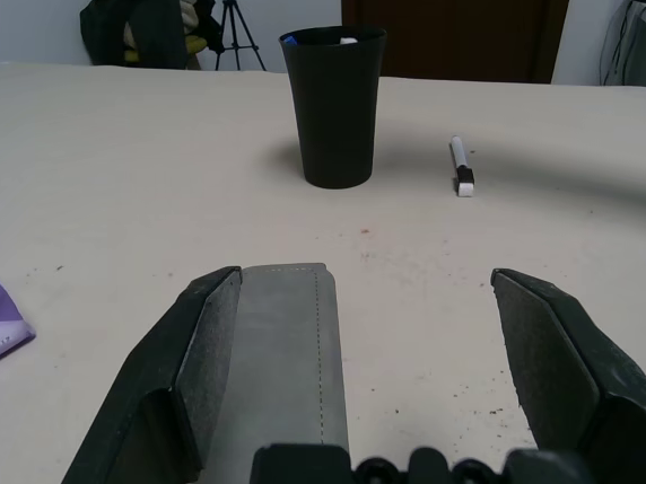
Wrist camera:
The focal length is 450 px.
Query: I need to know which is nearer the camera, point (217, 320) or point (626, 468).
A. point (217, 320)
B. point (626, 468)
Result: B. point (626, 468)
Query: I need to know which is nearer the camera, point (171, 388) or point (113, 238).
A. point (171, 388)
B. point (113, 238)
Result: A. point (171, 388)
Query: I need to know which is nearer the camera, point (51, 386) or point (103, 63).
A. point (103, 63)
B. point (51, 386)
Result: B. point (51, 386)
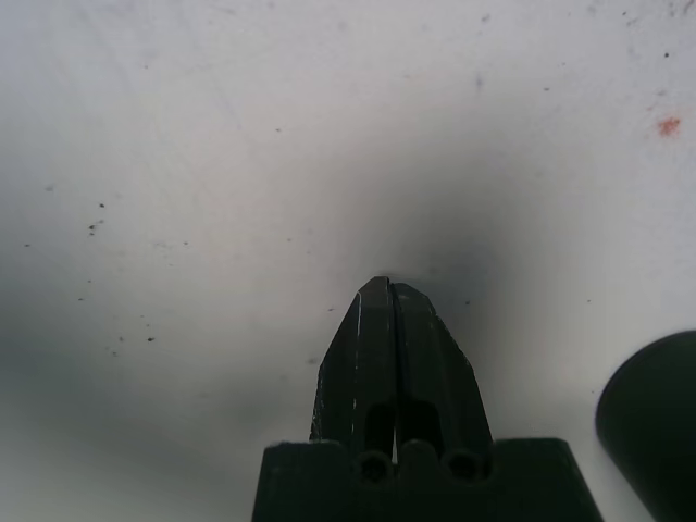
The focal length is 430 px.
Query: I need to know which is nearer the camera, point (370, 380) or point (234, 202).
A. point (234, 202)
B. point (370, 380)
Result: B. point (370, 380)
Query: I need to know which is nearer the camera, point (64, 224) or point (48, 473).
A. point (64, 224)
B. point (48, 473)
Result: A. point (64, 224)
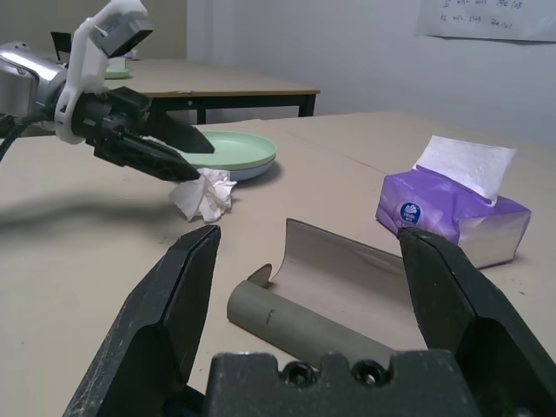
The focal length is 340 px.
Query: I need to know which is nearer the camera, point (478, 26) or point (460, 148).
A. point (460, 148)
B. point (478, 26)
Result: A. point (460, 148)
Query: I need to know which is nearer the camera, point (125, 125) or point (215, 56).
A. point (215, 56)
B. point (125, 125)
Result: B. point (125, 125)
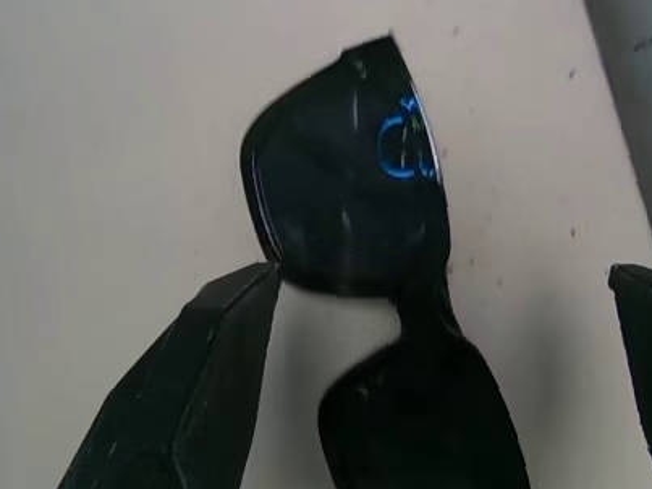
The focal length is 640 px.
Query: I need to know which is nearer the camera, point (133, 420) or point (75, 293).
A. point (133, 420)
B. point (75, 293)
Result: A. point (133, 420)
